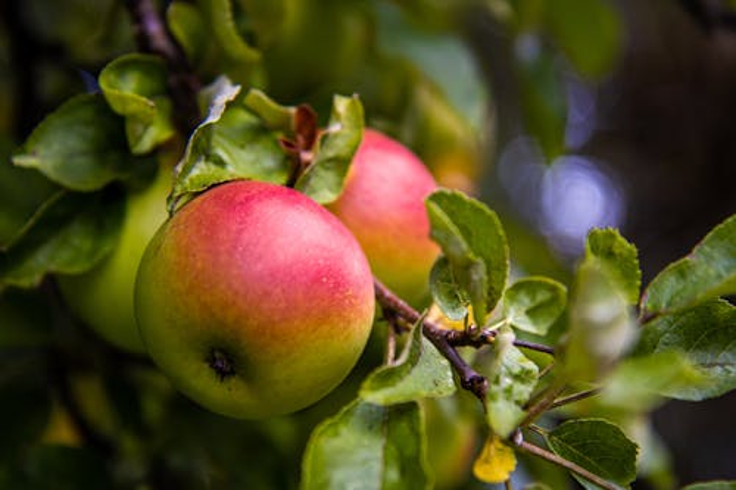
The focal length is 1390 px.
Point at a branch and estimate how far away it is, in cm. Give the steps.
Location: (434, 339)
Endpoints: (374, 280), (486, 390)
Span in the image = √((486 - 374)² + (390 - 280)²) = 157 px
Actual span ≈ 4.9 cm
Distance = focal length × actual span / span in the image = 1390 × 4.9 / 157 = 43.4 cm
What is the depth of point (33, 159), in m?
0.478
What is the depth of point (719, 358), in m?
0.431
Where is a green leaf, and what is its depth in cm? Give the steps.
Location: (471, 247)
Endpoints: (448, 190), (493, 306)
Span in the image = √((493 - 448)² + (306 - 190)²) = 124 px
Actual span ≈ 3.8 cm
Distance = focal length × actual span / span in the image = 1390 × 3.8 / 124 = 42.6 cm
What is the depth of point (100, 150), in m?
0.488
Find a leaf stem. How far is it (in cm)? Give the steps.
Location: (574, 398)
Endpoints: (549, 406), (601, 389)
Span in the image = √((601 - 549)² + (406 - 389)²) = 55 px
Actual span ≈ 1.6 cm
Distance = focal length × actual span / span in the image = 1390 × 1.6 / 55 = 40.4 cm
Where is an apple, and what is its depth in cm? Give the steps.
Location: (253, 299)
Endpoints: (153, 240), (356, 358)
Span in the image = √((356 - 153)² + (358 - 240)²) = 235 px
Actual span ≈ 7.0 cm
Distance = focal length × actual span / span in the image = 1390 × 7.0 / 235 = 41.4 cm
